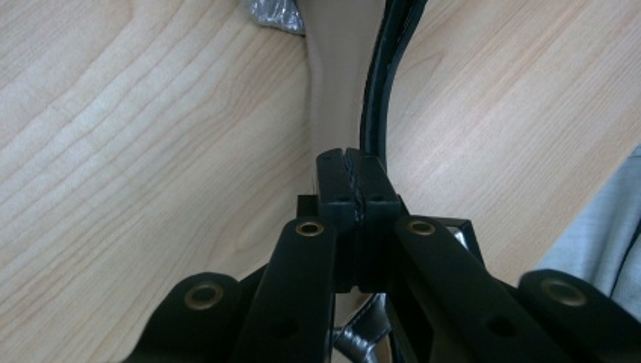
Given point (250, 158) and point (634, 164), return the one closer to the camera.
Answer:
point (250, 158)
Please tell me the depth of point (422, 82) as seen from the camera. In meters, please. Just the number.
Answer:
0.179
From the camera, how far is point (522, 136), in meters? Just the number.
Answer:
0.188
Can you tell if point (188, 148) is more than 0.1 m away from the camera?
Answer:
yep
Depth estimate for point (600, 77), please. In meters, please. Just the number.
Answer:
0.196
